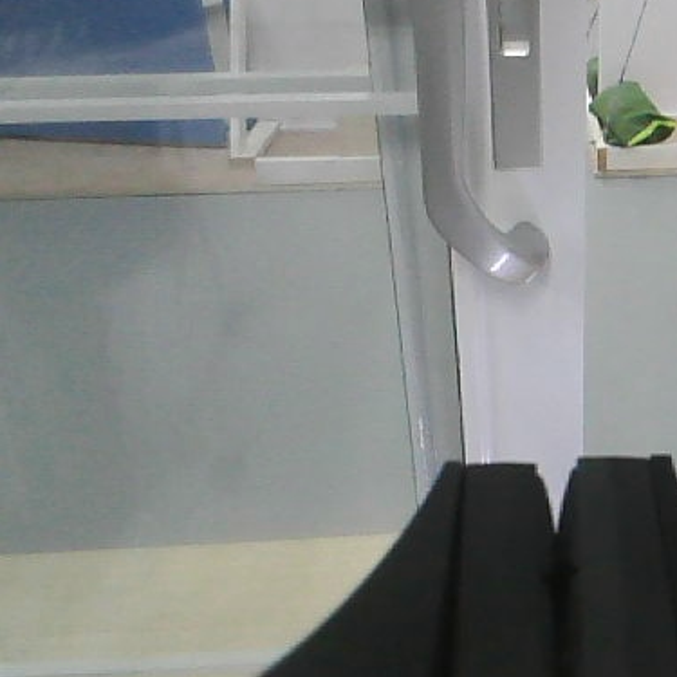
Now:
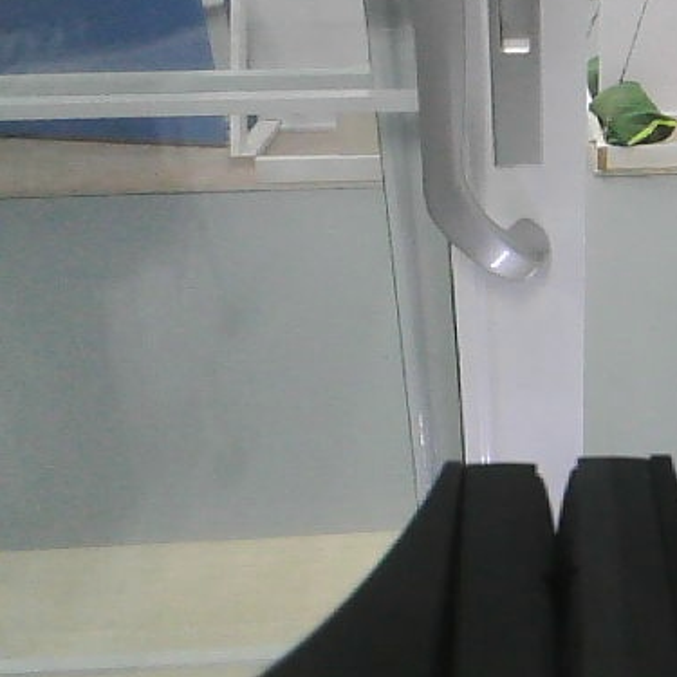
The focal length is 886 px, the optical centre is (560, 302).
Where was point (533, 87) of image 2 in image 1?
[532, 90]
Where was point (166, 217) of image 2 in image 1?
[166, 219]
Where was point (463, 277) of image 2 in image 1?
[462, 280]
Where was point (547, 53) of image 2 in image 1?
[547, 55]
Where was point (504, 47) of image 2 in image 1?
[503, 50]
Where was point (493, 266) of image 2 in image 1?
[493, 269]
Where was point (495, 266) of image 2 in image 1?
[495, 269]
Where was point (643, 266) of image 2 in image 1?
[643, 267]
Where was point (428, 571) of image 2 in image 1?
on the gripper
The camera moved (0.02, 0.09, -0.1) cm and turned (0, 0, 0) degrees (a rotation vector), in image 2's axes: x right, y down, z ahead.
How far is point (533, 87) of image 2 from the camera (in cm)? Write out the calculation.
Match in image 1: (532, 90)
Lens distortion: small
Corrected for the turn = (532, 90) rotated by (0, 0, 0) degrees = (532, 90)
Parallax in y = 90 - 87 = 3 px, too small to triangulate
Depth ≈ 46.0 cm
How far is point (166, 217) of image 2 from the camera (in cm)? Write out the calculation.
Match in image 1: (166, 219)
Lens distortion: small
Corrected for the turn = (166, 219) rotated by (0, 0, 0) degrees = (166, 219)
Parallax in y = 219 - 217 = 2 px, too small to triangulate
Depth ≈ 52.6 cm
